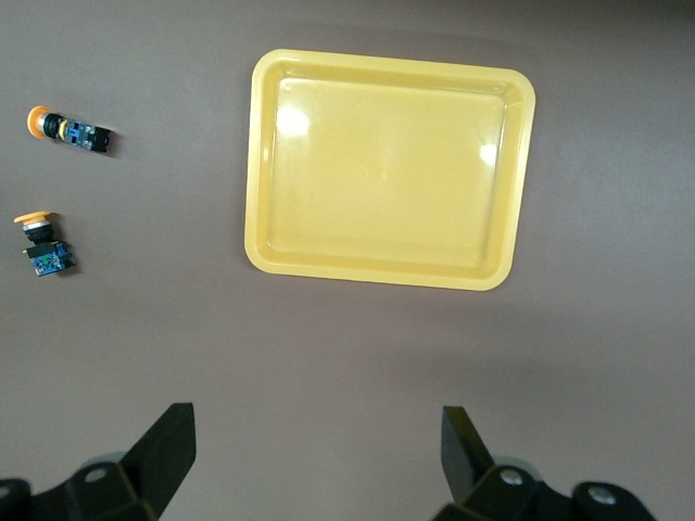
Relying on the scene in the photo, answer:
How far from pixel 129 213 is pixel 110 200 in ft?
0.098

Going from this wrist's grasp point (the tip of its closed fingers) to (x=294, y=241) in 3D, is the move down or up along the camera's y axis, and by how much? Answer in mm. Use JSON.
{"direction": "up", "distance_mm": 87}

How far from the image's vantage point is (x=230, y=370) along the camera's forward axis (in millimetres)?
580

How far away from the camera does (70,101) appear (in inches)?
20.54

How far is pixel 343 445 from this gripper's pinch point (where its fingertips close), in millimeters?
478

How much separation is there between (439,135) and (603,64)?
215mm

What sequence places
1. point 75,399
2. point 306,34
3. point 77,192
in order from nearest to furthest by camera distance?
point 306,34 < point 77,192 < point 75,399

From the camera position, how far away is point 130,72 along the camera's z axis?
0.515 metres

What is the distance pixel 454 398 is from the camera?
58.3 centimetres

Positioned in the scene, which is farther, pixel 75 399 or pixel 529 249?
pixel 75 399

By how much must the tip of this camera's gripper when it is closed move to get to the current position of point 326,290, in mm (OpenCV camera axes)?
(-21, -22, 395)

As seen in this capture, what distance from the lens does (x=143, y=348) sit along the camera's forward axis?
0.576 metres

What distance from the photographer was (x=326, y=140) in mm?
527

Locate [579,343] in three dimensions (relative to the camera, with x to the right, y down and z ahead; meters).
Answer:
(0.312, 0.111, 0.568)

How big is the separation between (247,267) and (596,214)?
0.460 metres

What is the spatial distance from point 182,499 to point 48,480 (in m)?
0.198

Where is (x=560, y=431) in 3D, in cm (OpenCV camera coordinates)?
(29.8, 24.0, 59.0)

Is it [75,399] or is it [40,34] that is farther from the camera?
[75,399]

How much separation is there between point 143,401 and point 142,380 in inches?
1.23

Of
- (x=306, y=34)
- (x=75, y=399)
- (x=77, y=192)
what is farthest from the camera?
(x=75, y=399)

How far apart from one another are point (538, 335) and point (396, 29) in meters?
0.434

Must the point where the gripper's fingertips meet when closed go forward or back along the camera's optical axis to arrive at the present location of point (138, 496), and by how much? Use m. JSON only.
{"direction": "back", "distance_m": 0.053}

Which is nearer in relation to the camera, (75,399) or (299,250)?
(299,250)

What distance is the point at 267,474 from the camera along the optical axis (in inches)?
23.88

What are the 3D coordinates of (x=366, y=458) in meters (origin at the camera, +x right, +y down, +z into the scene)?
(0.023, 0.282, 0.600)

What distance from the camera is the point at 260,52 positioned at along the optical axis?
1.672 feet

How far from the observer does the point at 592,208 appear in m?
0.537
